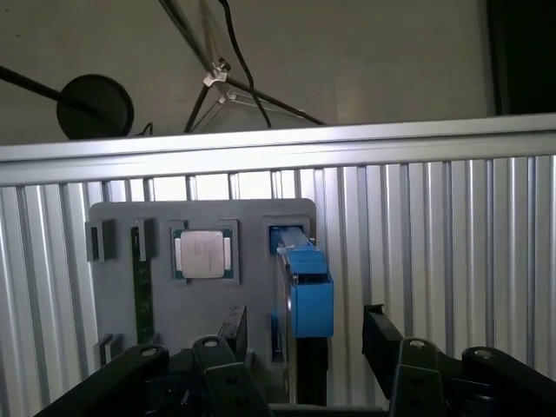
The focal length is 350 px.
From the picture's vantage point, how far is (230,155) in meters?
0.318

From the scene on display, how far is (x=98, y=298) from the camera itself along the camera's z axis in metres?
0.321

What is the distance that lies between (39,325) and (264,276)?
22.4cm

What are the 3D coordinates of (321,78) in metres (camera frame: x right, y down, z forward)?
(0.143, -0.441, 1.121)

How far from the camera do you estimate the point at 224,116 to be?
1097 millimetres

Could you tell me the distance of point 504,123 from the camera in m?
0.318

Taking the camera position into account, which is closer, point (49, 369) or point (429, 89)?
point (49, 369)

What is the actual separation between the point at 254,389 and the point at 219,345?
0.093 feet

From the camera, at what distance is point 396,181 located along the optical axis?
32.0cm

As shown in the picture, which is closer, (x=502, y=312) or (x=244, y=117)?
(x=502, y=312)

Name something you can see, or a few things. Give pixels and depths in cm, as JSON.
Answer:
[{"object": "green strip", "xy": [143, 287], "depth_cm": 30.4}, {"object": "square silver chip", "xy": [201, 254], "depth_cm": 30.2}, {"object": "disk", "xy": [310, 296], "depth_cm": 16.5}]

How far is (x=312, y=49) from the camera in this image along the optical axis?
1.115 meters

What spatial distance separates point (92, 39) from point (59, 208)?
1047 millimetres

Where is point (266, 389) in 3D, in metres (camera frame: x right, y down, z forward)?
(-0.011, 0.168, 0.326)

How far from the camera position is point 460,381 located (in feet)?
0.340

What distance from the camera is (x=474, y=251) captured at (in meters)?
0.325

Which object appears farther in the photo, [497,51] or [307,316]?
[497,51]

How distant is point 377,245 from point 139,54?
3.625ft
